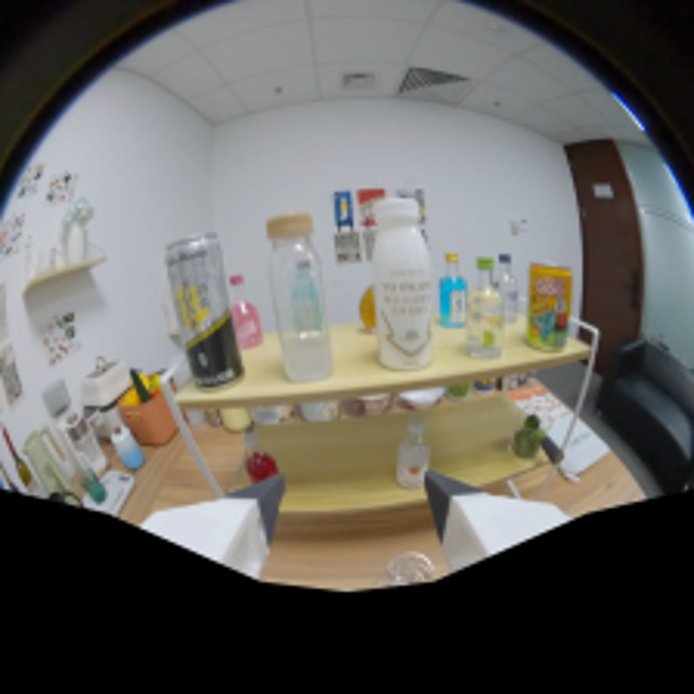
* **width across the white labelled bottle at [404, 280] (centimetres):** 4.7
* **the small bottle at [413, 453] vs the white labelled bottle at [404, 280] farther:** small bottle
* **the white labelled bottle at [404, 280] ↔ the small bottle at [413, 453] distance (centimetres):** 18.9
